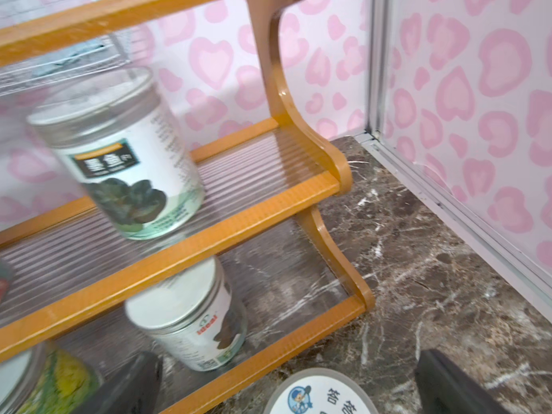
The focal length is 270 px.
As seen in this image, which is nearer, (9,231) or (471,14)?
(9,231)

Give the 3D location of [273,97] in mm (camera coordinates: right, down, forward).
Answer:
(-3, -110, 295)

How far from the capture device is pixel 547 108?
29.7 cm

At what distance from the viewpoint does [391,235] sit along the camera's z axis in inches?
14.70

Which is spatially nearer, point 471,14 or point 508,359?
point 508,359

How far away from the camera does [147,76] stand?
19.0 cm

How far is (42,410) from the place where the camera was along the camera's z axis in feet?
0.737

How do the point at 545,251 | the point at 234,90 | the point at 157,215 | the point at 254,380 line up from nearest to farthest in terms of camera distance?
1. the point at 157,215
2. the point at 254,380
3. the point at 545,251
4. the point at 234,90

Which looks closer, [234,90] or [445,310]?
[445,310]

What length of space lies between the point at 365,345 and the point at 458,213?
25.1 cm

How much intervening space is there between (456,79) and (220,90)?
0.381 m

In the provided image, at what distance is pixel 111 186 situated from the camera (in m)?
0.191

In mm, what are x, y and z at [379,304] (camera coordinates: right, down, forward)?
(123, 108, 309)

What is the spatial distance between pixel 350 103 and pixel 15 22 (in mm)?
548

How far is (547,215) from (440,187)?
166 millimetres

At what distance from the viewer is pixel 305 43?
489 mm

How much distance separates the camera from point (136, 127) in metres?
0.179

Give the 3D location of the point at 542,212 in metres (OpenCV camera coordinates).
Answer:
(0.343, 0.007, 0.333)

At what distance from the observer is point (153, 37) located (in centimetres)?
42.2

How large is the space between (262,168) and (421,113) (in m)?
0.369

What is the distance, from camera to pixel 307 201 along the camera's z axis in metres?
0.222

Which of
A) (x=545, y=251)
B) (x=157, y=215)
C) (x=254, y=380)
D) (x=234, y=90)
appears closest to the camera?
(x=157, y=215)

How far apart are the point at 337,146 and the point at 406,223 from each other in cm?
22.4
